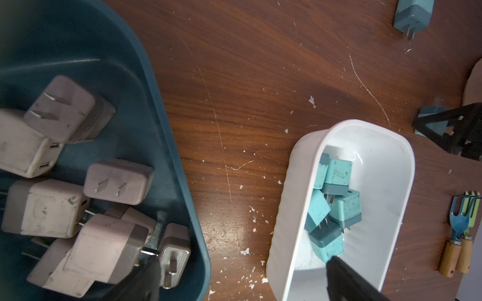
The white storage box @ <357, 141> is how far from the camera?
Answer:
24.4 cm
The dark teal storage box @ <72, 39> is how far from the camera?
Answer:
13.3 cm
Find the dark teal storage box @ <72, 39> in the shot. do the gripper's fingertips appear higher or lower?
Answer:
Lower
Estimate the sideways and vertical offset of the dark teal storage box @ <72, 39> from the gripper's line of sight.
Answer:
Left: 13.3 cm, up: 10.5 cm
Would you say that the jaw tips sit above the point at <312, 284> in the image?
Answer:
Yes
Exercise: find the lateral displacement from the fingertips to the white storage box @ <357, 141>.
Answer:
Right: 16.9 cm
